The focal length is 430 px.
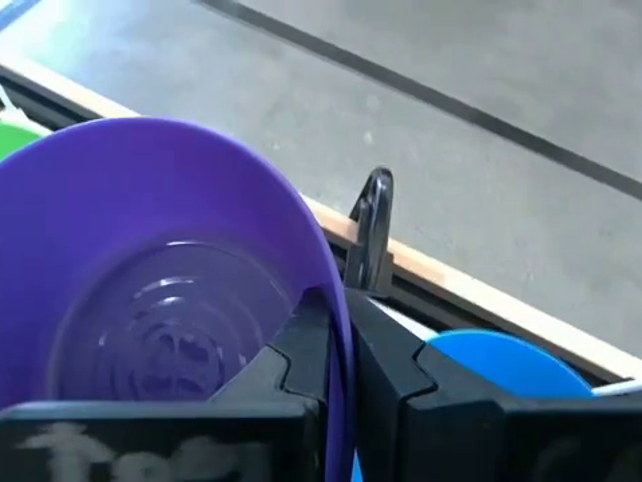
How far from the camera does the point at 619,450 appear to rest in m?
0.037

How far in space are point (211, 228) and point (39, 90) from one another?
0.685ft

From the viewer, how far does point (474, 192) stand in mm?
1361

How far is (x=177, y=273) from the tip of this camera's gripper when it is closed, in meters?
0.059

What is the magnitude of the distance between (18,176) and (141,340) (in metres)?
0.059

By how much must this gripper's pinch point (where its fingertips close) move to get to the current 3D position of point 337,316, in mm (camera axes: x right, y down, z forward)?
(-2, -3, -19)

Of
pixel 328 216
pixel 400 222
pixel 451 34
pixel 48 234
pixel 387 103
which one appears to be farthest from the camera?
pixel 451 34

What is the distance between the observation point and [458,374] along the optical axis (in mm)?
67

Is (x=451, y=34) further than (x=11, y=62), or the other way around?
(x=451, y=34)

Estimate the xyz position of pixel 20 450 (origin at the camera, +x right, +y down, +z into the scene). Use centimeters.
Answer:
(-2.4, 1.6, 3.3)

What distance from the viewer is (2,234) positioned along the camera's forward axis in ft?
0.391

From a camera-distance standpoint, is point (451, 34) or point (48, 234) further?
point (451, 34)

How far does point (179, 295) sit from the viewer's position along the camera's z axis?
5.33 inches

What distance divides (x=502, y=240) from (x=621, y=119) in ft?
2.526

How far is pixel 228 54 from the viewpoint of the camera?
1.478m

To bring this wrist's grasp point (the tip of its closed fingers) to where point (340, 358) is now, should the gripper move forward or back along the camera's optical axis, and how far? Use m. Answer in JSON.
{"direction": "back", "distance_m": 0.020}

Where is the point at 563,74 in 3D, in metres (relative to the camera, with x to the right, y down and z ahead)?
(0.913, -0.627, 1.670)

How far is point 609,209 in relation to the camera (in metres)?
1.409

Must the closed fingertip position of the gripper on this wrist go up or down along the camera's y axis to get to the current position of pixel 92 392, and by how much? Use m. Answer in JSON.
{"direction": "down", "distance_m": 0.029}

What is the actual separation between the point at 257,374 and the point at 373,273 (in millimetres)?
172

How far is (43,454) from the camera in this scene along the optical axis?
33 mm

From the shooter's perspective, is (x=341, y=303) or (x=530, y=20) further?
(x=530, y=20)

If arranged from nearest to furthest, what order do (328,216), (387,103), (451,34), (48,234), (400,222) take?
(48,234), (328,216), (400,222), (387,103), (451,34)

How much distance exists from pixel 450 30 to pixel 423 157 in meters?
0.647

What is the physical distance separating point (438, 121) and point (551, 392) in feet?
4.569

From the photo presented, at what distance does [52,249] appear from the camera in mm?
130

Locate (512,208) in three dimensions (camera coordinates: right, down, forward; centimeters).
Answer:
(58.5, -10.0, 135.5)
